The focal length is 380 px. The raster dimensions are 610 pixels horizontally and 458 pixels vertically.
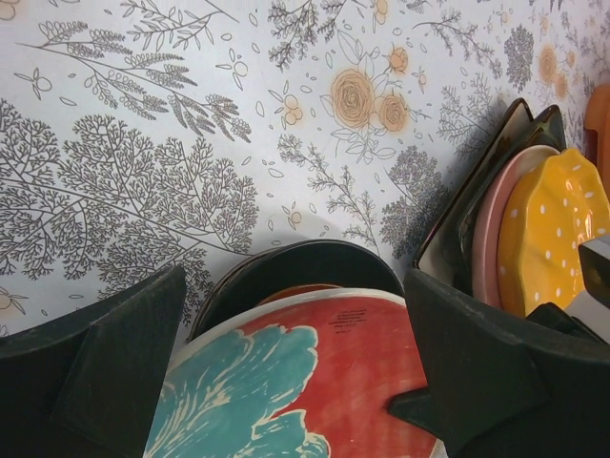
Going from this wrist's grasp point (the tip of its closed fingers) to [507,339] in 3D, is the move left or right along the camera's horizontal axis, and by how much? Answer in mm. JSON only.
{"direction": "right", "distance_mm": 47}

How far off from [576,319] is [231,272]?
21.9 centimetres

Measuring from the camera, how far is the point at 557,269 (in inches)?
13.59

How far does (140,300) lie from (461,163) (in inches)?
12.13

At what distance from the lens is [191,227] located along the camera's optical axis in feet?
0.674

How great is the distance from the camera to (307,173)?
24.4cm

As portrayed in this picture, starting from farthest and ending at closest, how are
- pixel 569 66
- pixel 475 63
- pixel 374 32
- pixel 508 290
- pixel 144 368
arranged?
1. pixel 569 66
2. pixel 475 63
3. pixel 508 290
4. pixel 374 32
5. pixel 144 368

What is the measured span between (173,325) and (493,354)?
0.350ft

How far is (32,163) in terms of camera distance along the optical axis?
16.3cm

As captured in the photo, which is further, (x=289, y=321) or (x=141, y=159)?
(x=141, y=159)

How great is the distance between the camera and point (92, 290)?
7.16 inches

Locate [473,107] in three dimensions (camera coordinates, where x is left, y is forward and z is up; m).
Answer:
(-0.159, 0.335, 0.113)

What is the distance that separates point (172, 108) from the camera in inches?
7.60

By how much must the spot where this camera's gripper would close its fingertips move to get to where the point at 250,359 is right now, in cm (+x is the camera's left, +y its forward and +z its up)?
(2.0, 2.1, -4.0)

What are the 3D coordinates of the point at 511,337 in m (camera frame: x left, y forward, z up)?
(-0.047, 0.081, -0.023)

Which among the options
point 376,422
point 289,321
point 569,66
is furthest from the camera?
point 569,66

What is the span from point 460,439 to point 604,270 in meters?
0.188

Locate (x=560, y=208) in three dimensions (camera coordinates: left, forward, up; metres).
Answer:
(-0.249, 0.350, 0.023)

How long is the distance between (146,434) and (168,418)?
0.046 meters

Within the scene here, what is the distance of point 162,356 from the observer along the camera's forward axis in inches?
5.01

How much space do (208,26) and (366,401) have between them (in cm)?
23.2

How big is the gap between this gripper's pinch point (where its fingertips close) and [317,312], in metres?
0.032

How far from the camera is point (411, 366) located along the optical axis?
0.727ft

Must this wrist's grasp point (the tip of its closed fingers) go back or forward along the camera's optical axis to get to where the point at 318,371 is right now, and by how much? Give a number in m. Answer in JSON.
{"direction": "forward", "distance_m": 0.049}

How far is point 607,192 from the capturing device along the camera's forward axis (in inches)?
18.31

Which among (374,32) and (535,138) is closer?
(374,32)

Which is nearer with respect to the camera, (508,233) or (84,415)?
(84,415)
